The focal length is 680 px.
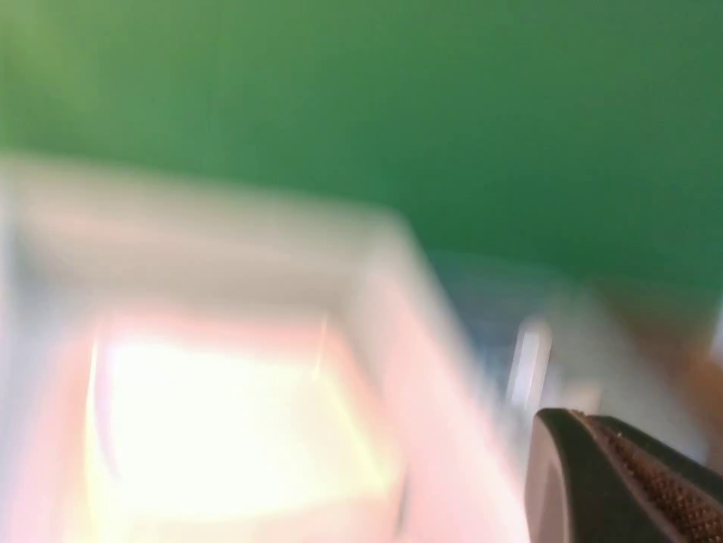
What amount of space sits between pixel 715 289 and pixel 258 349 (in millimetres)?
557

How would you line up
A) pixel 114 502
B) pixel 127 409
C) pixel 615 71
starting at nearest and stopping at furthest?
pixel 114 502
pixel 127 409
pixel 615 71

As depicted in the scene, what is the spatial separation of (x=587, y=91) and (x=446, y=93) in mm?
140

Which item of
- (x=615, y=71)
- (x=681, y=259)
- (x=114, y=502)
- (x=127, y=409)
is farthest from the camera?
(x=681, y=259)

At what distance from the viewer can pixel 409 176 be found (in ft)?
2.233

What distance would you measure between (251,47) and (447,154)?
0.215 m

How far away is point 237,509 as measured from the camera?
0.516 meters

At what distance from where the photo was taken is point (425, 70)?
2.049 ft

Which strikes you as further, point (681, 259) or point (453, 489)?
point (681, 259)

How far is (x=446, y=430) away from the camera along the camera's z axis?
1.700ft

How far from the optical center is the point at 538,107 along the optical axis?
0.666 metres

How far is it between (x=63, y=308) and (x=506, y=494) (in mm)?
437

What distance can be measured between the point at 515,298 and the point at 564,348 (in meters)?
0.099

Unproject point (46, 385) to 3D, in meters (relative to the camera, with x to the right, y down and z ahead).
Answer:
(-0.282, 0.101, 0.596)

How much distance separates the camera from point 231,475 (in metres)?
0.542

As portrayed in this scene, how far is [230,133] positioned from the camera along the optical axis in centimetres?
62.0

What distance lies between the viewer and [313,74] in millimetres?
607

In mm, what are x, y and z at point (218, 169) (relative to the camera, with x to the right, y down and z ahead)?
(-135, -96, 635)

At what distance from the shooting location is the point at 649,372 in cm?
89.6

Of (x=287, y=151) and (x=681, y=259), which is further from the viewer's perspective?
(x=681, y=259)

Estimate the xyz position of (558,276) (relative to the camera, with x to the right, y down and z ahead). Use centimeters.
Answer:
(22.4, 0.6, 79.0)

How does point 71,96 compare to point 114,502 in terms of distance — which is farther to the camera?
point 71,96

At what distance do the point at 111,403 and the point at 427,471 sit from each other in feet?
0.874
